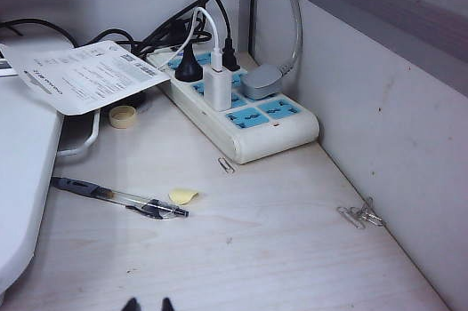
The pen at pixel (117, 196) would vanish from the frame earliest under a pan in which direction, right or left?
right
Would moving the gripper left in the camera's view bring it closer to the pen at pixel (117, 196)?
yes
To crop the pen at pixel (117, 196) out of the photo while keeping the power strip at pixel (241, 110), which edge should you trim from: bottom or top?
bottom
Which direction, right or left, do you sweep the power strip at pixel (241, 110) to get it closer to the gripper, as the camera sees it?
left
